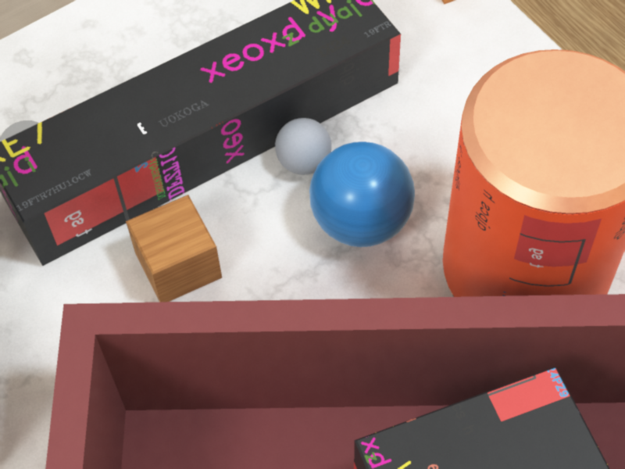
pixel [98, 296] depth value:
21 in.
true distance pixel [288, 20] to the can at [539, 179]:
7 in.
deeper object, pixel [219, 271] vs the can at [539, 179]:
Pixel [219, 271].
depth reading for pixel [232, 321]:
18 in.
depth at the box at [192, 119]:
21 in.
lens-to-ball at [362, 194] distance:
20 in.
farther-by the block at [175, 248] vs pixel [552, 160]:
3 in.
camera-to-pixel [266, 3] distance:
24 in.
